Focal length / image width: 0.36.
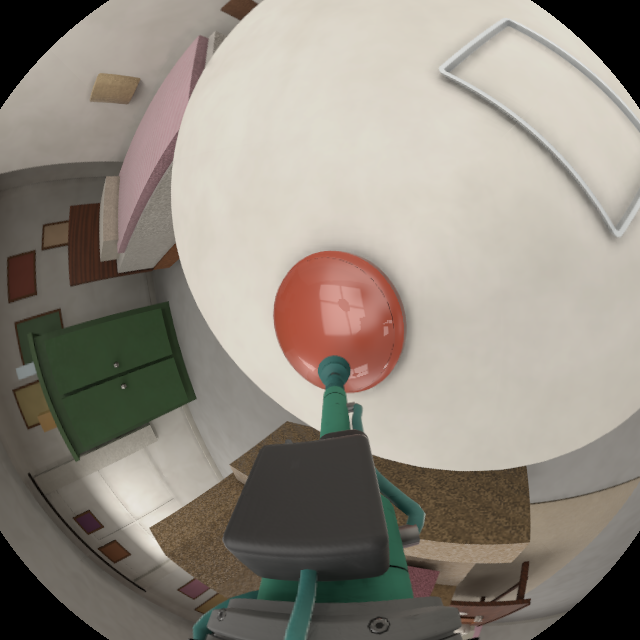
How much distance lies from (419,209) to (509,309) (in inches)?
5.49

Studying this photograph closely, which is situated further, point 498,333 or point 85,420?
point 85,420

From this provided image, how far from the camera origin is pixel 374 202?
0.23 m

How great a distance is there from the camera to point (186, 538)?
0.38m

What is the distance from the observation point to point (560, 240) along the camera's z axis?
0.420 ft

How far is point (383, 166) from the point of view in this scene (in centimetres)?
21.3

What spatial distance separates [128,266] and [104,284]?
1.21m

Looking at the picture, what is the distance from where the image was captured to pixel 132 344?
1.93 metres

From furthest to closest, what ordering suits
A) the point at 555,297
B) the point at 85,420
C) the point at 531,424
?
the point at 85,420 → the point at 531,424 → the point at 555,297

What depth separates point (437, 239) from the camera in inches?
8.09

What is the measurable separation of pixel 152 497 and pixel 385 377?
4.11 meters

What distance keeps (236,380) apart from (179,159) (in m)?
1.75

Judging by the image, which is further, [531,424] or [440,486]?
[440,486]

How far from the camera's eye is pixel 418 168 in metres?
0.19

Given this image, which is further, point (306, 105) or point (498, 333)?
point (306, 105)

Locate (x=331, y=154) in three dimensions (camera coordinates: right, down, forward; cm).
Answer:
(1.5, -21.0, 24.1)

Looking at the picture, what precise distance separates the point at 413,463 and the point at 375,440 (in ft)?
0.23

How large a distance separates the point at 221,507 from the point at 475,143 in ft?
3.31

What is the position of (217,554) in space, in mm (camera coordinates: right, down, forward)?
(-341, 780, 425)

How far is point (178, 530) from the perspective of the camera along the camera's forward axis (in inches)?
15.97

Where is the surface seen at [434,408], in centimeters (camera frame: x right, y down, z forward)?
(14.1, 10.9, 24.6)

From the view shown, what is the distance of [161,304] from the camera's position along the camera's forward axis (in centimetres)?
234.3

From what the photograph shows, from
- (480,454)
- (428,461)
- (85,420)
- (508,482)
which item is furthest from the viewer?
(85,420)
